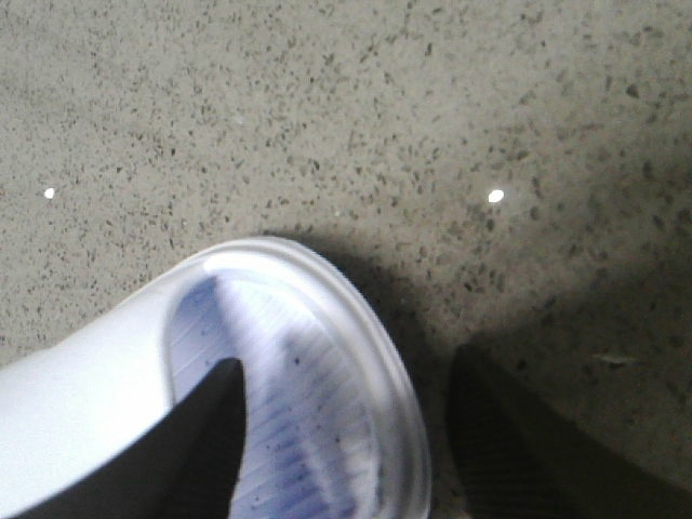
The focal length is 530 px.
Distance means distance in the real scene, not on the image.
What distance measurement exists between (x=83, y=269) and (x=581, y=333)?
0.186 m

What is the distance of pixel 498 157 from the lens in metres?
0.132

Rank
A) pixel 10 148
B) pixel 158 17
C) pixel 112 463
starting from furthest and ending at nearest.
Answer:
pixel 10 148 > pixel 158 17 > pixel 112 463

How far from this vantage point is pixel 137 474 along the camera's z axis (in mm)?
72

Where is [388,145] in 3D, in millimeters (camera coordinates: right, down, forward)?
(11, -29, 149)

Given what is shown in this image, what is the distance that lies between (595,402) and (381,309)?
0.179 ft

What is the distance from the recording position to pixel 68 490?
69 mm

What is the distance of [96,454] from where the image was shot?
0.124 m

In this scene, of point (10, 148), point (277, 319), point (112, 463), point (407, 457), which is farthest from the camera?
point (10, 148)

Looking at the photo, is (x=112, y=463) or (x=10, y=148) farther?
(x=10, y=148)

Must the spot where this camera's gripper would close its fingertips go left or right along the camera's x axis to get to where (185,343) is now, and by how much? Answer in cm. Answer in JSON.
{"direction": "left", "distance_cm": 4.2}

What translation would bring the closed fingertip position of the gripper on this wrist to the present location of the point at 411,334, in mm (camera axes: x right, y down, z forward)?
(15, -10, 19)

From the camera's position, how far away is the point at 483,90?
0.136m

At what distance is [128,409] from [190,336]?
0.071 feet

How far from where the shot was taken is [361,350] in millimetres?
111

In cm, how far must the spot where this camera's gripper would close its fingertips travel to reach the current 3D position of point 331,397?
0.8

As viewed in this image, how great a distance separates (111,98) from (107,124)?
0.011 meters

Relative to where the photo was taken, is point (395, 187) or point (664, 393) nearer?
point (664, 393)

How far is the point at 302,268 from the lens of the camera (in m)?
0.124

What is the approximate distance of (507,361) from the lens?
0.403 ft

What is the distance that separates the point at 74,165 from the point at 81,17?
2.85 inches

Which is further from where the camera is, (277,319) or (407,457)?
(277,319)

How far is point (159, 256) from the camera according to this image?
19.2cm

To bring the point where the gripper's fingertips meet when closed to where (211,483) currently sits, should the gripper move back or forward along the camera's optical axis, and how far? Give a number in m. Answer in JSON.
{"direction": "back", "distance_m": 0.033}

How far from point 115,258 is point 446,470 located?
0.480ft

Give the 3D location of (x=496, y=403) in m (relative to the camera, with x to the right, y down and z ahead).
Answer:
(0.024, 0.026, 0.088)

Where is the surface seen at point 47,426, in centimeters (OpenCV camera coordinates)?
(-7.5, 4.4, 13.2)
